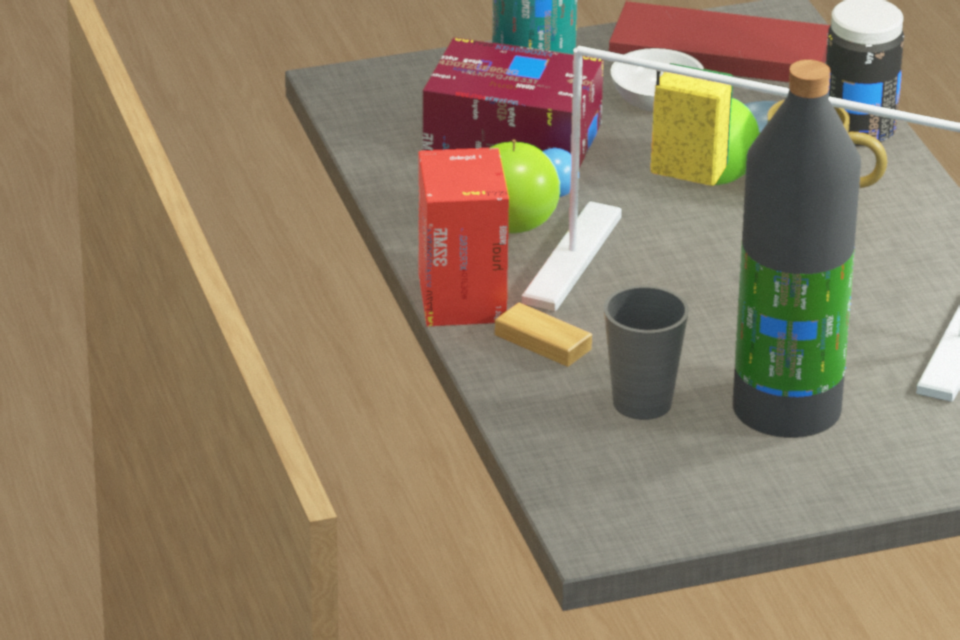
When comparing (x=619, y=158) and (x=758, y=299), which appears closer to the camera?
(x=758, y=299)

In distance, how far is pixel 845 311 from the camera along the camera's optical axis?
289.4cm

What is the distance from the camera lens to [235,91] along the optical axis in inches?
183.47

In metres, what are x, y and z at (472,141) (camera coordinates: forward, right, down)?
(3.265, -0.007, -0.158)

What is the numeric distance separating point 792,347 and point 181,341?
1.681ft

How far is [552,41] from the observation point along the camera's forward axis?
331.6cm

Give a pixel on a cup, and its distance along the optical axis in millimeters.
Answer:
(644, 348), 2905 millimeters

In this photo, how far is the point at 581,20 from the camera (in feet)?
15.819

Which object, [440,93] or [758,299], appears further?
[440,93]

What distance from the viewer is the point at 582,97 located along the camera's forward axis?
324.1 centimetres

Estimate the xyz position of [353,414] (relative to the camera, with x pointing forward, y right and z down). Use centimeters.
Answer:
(407.5, -13.9, 10.4)

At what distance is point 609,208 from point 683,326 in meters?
0.305

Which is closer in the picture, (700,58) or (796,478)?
(796,478)

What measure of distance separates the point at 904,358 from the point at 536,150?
37.3cm

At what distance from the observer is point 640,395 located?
9.634 ft

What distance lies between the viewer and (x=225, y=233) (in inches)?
172.53

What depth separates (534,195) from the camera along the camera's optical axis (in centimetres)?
314.0

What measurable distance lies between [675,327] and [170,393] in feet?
1.562

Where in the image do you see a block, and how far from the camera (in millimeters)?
(543,334), 3023 millimeters
